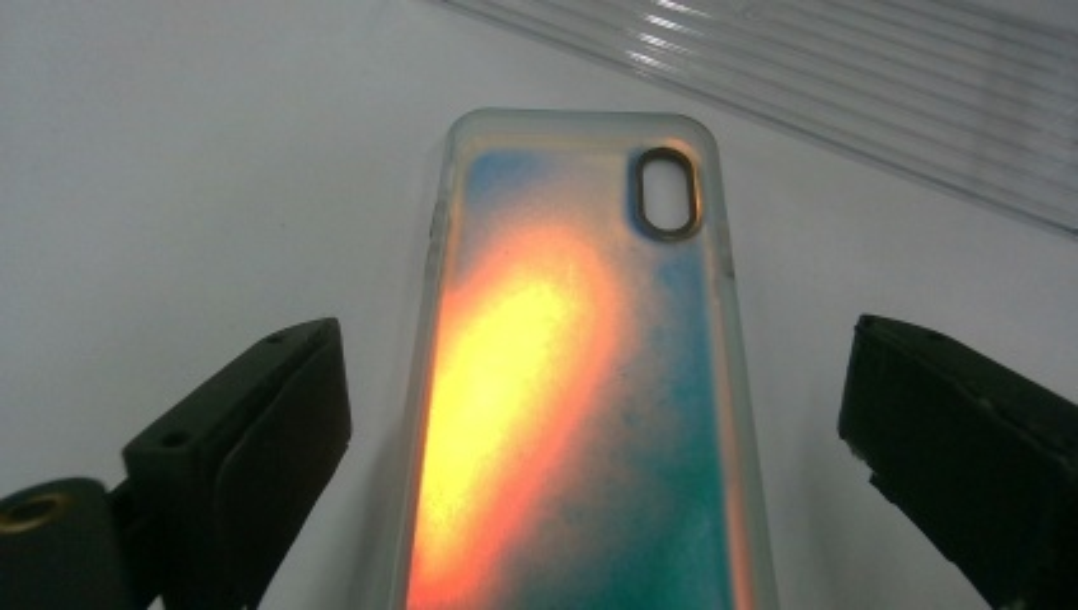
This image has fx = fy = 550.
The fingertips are 19 mm off the tabletop.
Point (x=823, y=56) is 0 mm above the tabletop.
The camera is 123 mm above the tabletop.
